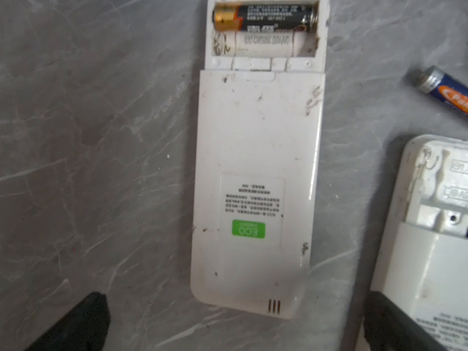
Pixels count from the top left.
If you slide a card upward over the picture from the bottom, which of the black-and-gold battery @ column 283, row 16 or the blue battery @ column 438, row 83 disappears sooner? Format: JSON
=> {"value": "the blue battery"}
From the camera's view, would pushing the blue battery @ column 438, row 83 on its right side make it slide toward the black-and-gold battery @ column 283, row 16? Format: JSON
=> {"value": "yes"}
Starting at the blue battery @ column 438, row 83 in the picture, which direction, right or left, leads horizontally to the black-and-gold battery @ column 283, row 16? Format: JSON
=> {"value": "left"}
